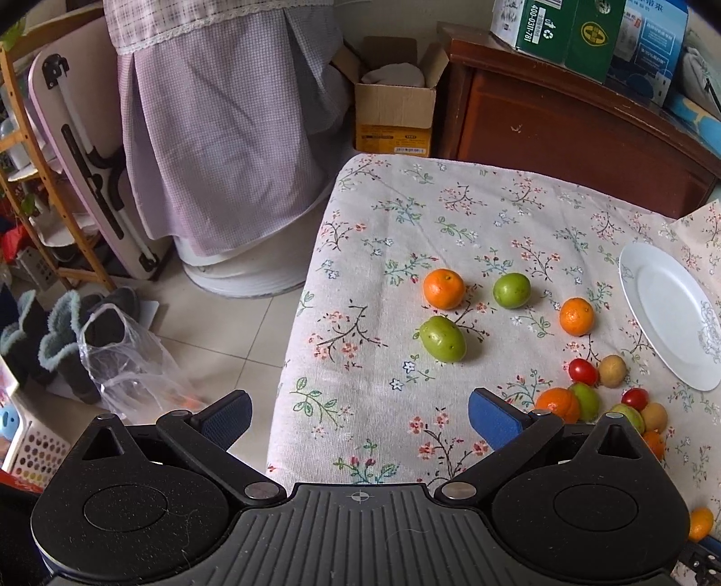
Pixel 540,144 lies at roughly 34 centimeters from the camera.
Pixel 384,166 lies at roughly 37 centimeters from the camera.
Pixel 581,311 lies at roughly 24 centimeters from the camera.
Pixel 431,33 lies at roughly 54 centimeters from the camera.
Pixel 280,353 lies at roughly 60 centimeters from the camera.
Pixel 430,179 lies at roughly 37 centimeters from the camera.
